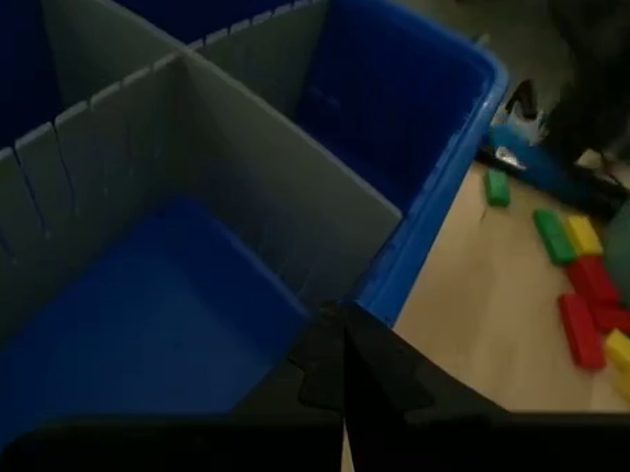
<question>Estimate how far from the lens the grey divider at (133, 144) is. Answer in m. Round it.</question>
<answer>about 0.39 metres</answer>
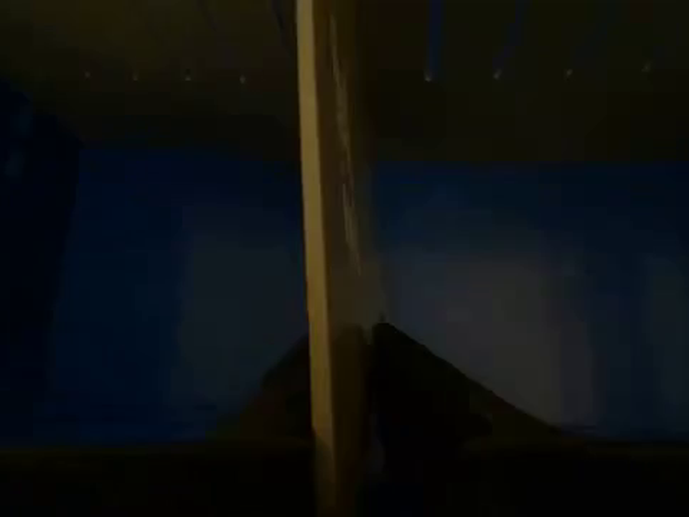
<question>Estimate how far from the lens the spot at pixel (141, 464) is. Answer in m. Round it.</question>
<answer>about 0.03 metres</answer>
